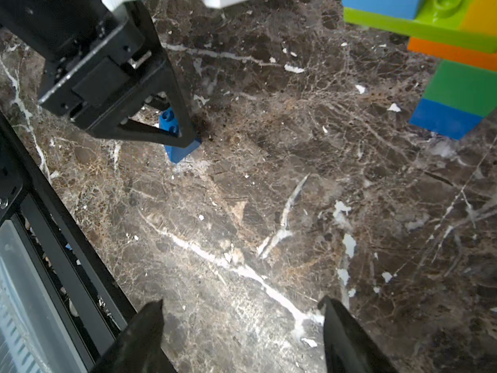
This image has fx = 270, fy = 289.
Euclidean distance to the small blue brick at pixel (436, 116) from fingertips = 16.5 cm
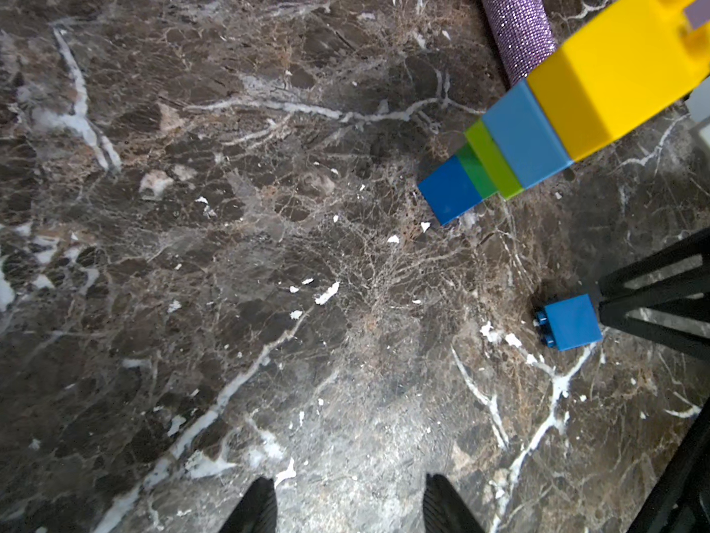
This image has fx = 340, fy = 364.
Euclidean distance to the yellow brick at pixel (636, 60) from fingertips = 14.1 cm
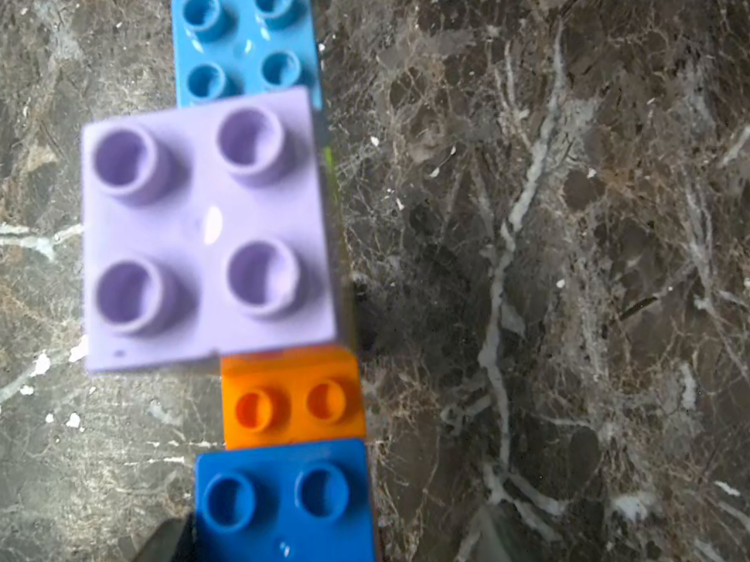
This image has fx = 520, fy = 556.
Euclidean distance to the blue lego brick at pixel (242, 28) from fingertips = 9.2 cm
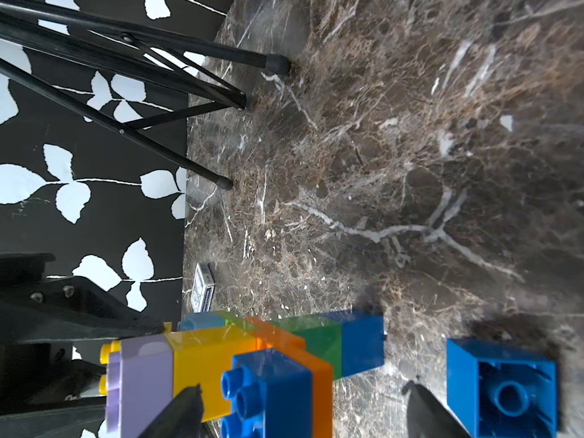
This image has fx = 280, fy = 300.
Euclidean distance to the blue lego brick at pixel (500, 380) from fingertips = 9.0 cm
